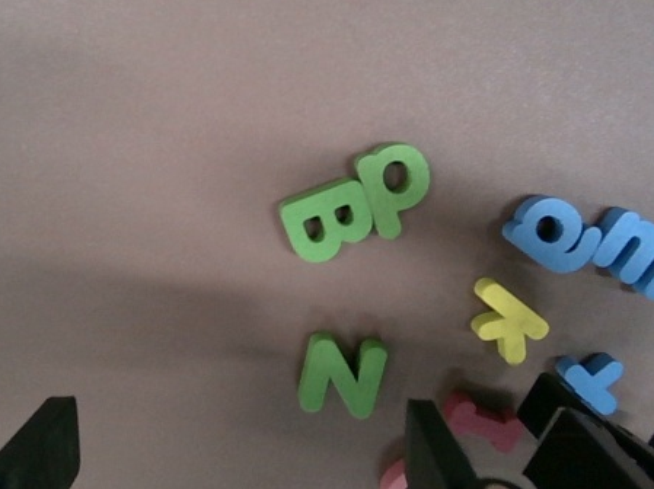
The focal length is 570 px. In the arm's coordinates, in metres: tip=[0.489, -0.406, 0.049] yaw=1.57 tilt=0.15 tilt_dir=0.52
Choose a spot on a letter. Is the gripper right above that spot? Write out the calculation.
Letter: pixel (565, 249)
Where the gripper would land: (239, 346)
Gap right in the image ≈ 0.124 m
Gap up in the image ≈ 0.037 m
Image right, in the arm's axes = (cos(yaw), sin(yaw)) = (cos(1.57), sin(1.57)) = (0.001, 1.000)
Image up, in the arm's axes = (-sin(yaw), cos(yaw)) = (-1.000, 0.001)
Move = gap right × image right + gap up × image up = 0.124 × (0.001, 1.000) + 0.037 × (-1.000, 0.001) = (-0.037, 0.124) m
Target = tip + move = (0.489, -0.406) + (-0.037, 0.124) = (0.452, -0.282) m
Distance to move = √((-0.037)² + 0.124²) = 0.129 m
Lined up (within 0.02 m)? 0.129 ≥ 0.02, so no
